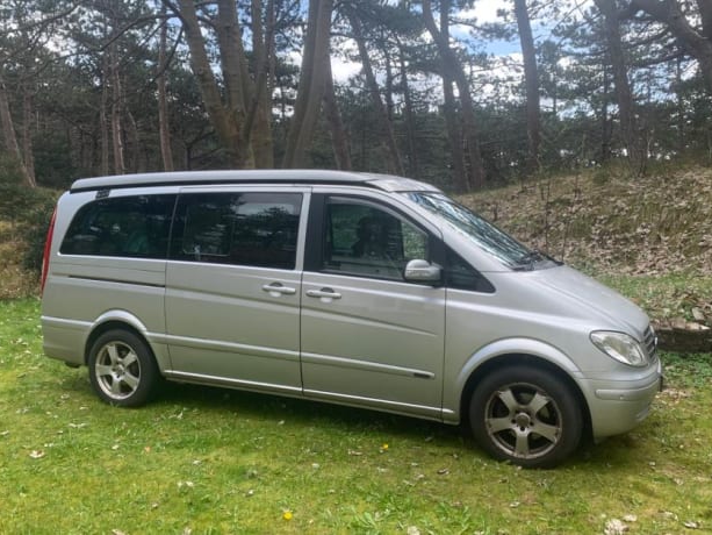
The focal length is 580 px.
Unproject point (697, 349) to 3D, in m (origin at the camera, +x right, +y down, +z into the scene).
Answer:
(3.50, 0.84, 6.04)

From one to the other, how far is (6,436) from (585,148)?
642 inches

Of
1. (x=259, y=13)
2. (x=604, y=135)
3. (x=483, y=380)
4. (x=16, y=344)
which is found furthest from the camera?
(x=604, y=135)

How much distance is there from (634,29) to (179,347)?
68.1ft

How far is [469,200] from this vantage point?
15.8 m

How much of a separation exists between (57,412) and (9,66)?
1486 cm

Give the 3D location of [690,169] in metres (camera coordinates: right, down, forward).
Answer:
(7.06, -2.07, 12.44)

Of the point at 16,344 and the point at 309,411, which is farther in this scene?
the point at 16,344

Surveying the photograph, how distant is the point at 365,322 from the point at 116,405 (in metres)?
2.52

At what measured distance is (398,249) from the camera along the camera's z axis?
13.8 ft

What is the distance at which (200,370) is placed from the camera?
15.8 ft

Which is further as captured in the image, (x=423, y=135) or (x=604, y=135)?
(x=423, y=135)

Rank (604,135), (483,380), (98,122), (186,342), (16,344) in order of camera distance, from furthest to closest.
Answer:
(98,122), (604,135), (16,344), (186,342), (483,380)

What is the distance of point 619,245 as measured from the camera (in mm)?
10959

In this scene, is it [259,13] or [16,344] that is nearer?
[16,344]

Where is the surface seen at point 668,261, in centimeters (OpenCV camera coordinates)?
(528, -11, 994)

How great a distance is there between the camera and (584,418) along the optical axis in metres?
3.78

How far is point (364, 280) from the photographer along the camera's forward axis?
4202 mm

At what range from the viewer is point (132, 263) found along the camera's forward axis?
16.4ft

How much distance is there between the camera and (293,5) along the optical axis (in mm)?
12288

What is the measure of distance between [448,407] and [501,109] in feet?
95.8

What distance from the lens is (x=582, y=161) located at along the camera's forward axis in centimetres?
1452

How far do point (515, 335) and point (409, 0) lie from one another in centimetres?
1665
